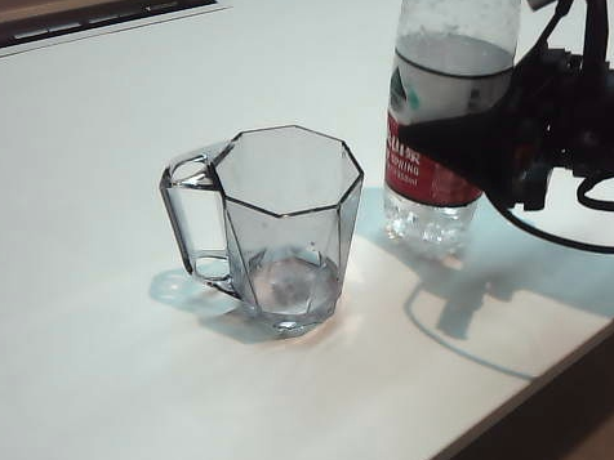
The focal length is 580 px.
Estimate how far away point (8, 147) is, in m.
0.469
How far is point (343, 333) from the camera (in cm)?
37.0
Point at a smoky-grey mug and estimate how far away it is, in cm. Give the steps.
Location: (283, 224)
Edges: (163, 204), (351, 243)
Size in pixels = sqrt((351 - 163)^2 + (243 - 204)^2) = 192 px
True size ≈ 10.6 cm
Distance from the camera = focal length * true size / size in pixels = 580 * 10.6 / 192 = 32.0 cm
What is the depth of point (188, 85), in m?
0.557
